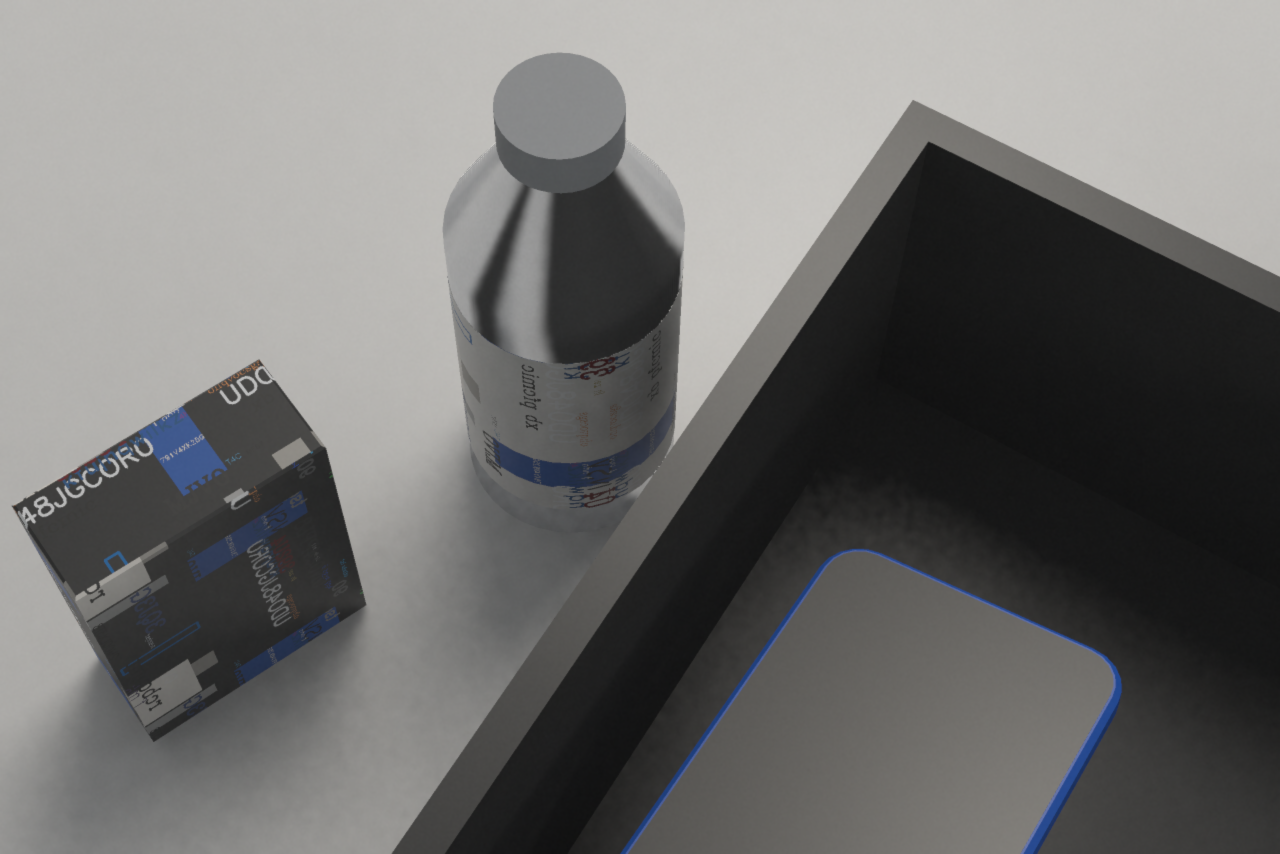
> Report the depth value at the bottle at (565, 299). Roughly is fine.
495 mm
> What's the z-distance of the spot at (469, 262) from the camera? Roughly is fine.
501 mm
> which is nearer, the box at (200, 547) or the spot at (1082, 429)
the box at (200, 547)
> Is the spot at (449, 164) less than 1000 mm out from the lens?
yep
